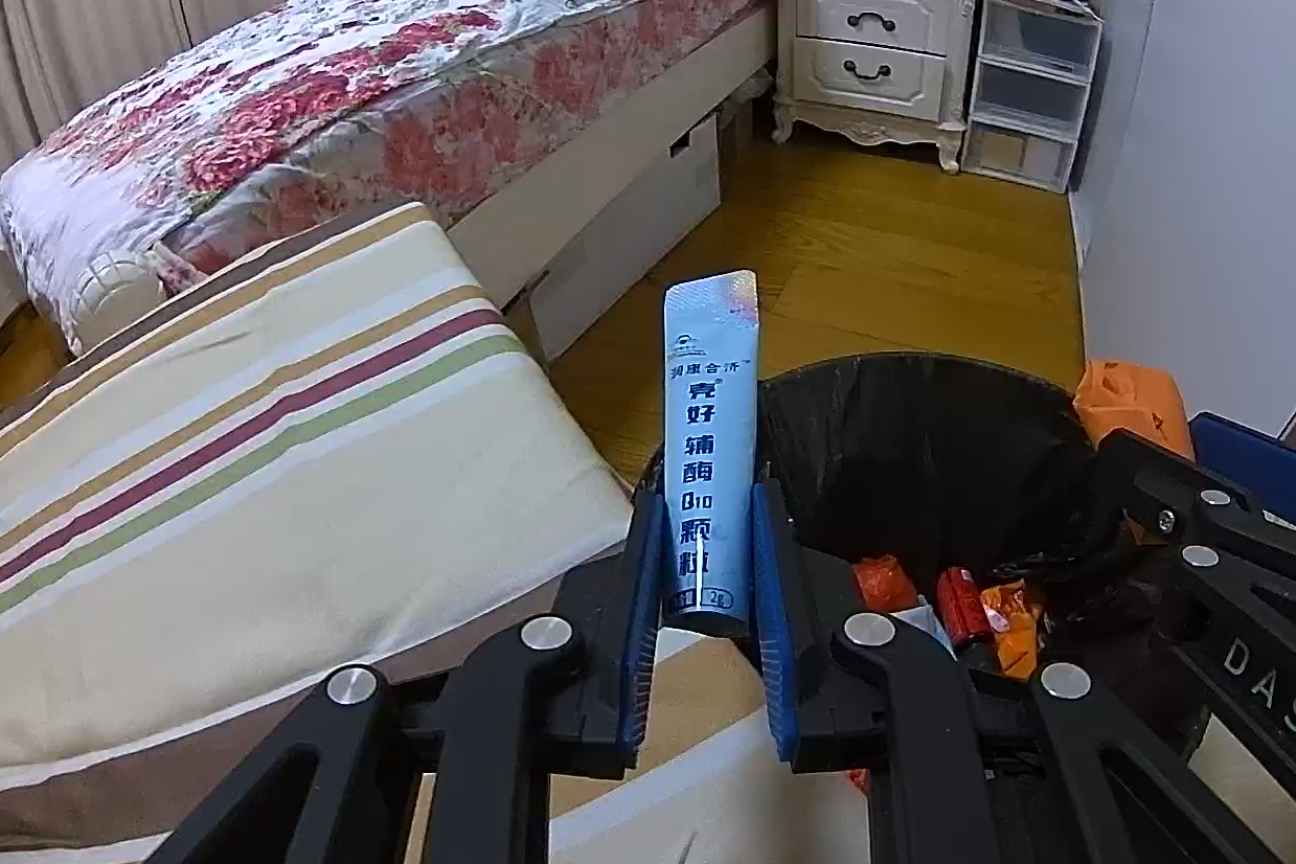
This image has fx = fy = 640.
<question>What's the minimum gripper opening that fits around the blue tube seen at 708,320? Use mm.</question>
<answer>17</answer>
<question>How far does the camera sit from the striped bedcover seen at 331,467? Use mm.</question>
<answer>197</answer>
